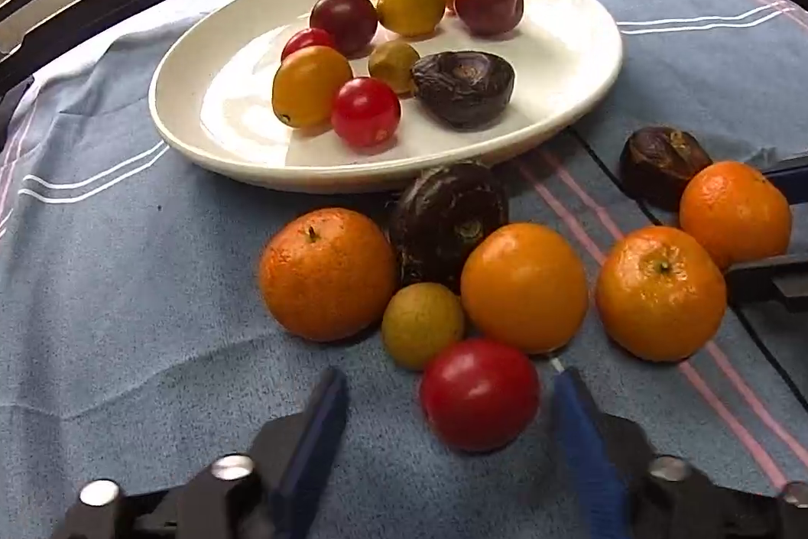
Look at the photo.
distance from camera to the red tomato (centimeters)	11.3
gripper opening for the red tomato (centimeters)	3.1
